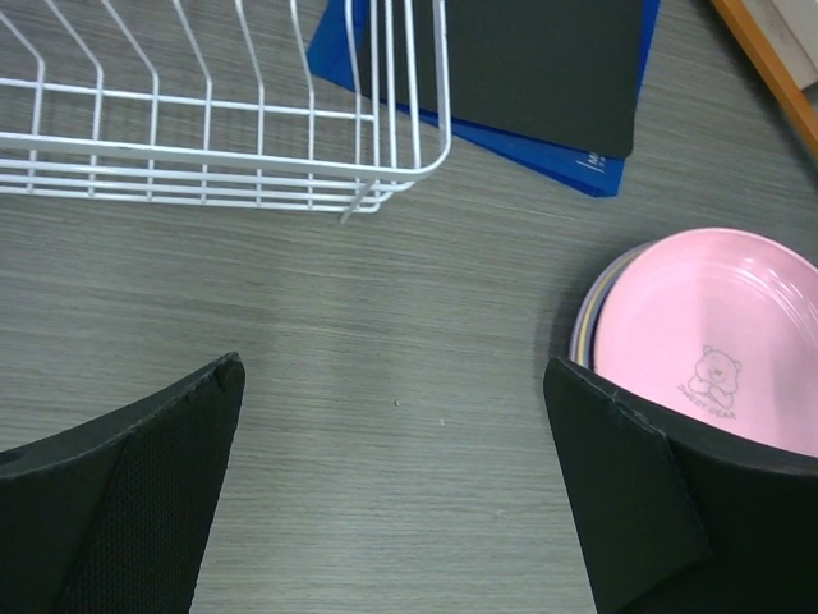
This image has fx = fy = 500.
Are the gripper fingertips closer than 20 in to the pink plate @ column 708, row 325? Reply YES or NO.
YES
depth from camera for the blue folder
Approx. 14.6 in
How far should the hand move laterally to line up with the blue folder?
5.4 in right
